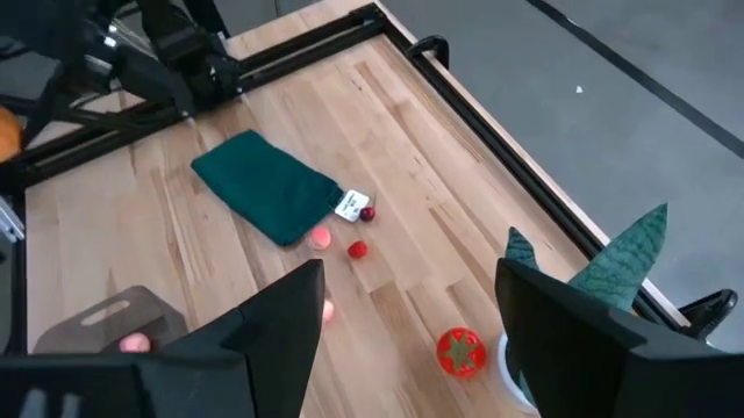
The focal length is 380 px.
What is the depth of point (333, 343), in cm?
47.8
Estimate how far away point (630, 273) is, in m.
0.292
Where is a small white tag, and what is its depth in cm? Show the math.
Position in the image: (355, 201)
Opposite edges: (343, 217), (361, 193)
Size in pixels = sqrt((361 - 343)^2 + (217 - 193)^2) = 30 px
Real size ≈ 4.8 cm
Distance = focal length * real size / size in pixels = 380 * 4.8 / 30 = 60.8 cm
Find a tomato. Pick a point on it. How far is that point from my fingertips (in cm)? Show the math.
Where the fingertips would meet: pixel (415, 273), depth ≈ 10.9 cm
Tomato: pixel (460, 348), depth ≈ 41.5 cm
Ahead = object depth - fingertip depth = 41.5 - 10.9 = 30.6 cm
Right of the fingertips ≈ 8.0 cm
Down from the fingertips ≈ 13.6 cm
Distance = sqrt(ahead^2 + right^2 + down^2) = sqrt(30.6^2 + 8.0^2 + 13.6^2) = 34.4 cm
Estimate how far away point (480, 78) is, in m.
1.985
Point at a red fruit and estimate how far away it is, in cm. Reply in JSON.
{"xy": [357, 250], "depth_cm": 52.2}
